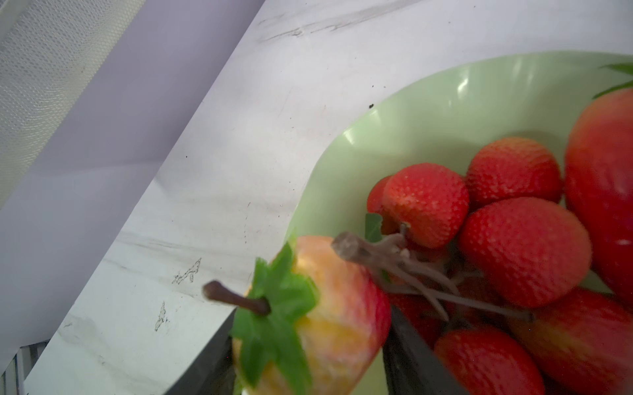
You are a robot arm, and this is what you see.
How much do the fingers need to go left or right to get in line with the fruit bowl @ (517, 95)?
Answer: For the fruit bowl @ (517, 95): 4.6 in to the right.
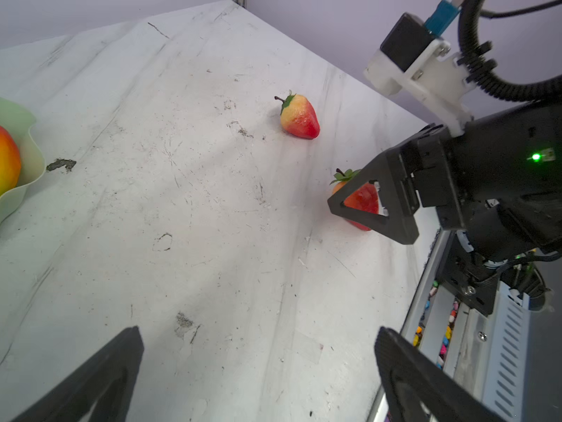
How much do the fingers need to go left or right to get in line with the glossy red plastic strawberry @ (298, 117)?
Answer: For the glossy red plastic strawberry @ (298, 117): 2.5 in to the right.
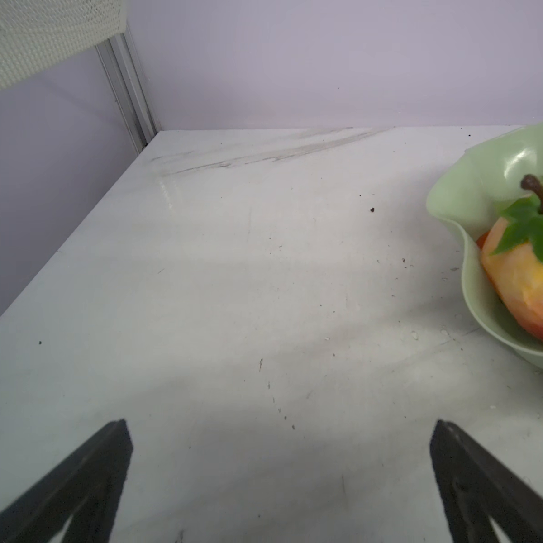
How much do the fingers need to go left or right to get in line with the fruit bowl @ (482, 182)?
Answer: For the fruit bowl @ (482, 182): 5.4 in to the right.
